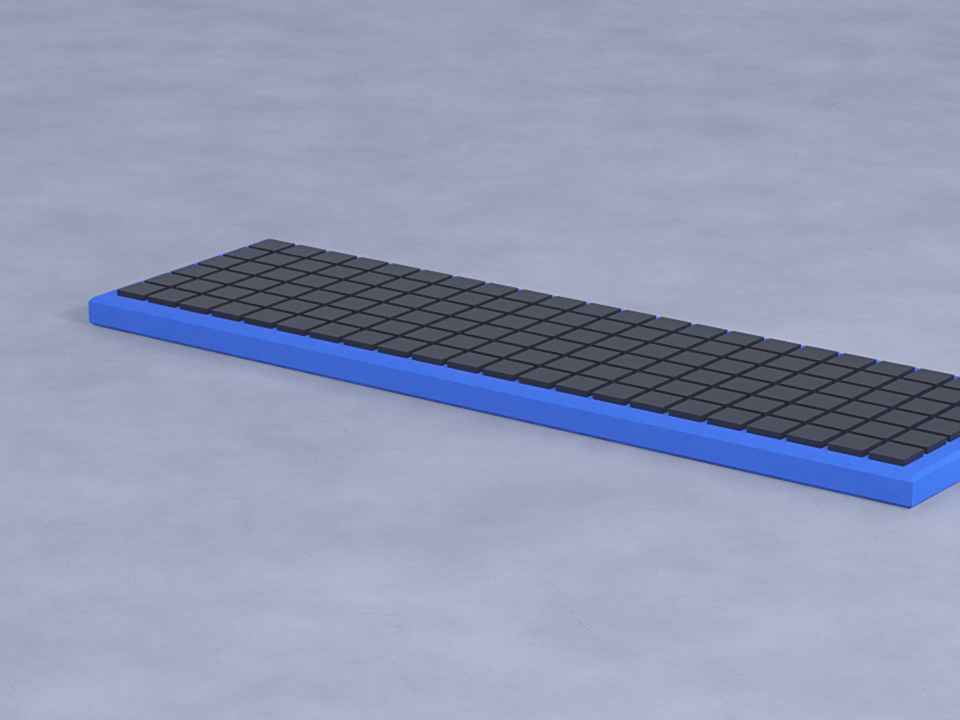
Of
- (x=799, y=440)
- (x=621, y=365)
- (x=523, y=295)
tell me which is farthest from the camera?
(x=523, y=295)

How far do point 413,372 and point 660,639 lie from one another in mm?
295

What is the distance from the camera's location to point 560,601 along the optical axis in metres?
1.272

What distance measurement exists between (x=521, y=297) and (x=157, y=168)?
0.368 meters

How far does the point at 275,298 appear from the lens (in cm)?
159.2

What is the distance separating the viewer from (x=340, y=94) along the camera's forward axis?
2069 mm

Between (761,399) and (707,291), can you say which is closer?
(761,399)

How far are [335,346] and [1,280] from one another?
0.230 meters

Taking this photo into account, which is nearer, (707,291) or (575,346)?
(575,346)

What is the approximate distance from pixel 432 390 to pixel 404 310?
86 millimetres

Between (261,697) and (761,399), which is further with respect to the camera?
(761,399)

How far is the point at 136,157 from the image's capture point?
1920 millimetres

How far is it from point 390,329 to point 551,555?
0.826 feet

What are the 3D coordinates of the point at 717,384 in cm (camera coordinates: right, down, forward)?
(10.1, 1.0, 147.0)

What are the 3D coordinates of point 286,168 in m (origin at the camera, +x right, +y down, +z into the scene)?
(-0.106, -0.105, 1.896)

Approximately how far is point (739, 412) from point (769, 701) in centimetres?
26.6

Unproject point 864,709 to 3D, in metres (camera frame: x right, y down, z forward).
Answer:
(0.130, 0.118, 1.175)

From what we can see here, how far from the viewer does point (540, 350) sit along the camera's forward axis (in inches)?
59.69

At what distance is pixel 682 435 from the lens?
56.00 inches

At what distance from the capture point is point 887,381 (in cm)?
147.2

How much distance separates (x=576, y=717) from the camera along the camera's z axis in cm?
116.9

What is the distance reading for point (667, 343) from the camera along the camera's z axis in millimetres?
1524

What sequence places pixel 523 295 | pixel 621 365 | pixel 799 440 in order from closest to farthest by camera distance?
pixel 799 440, pixel 621 365, pixel 523 295
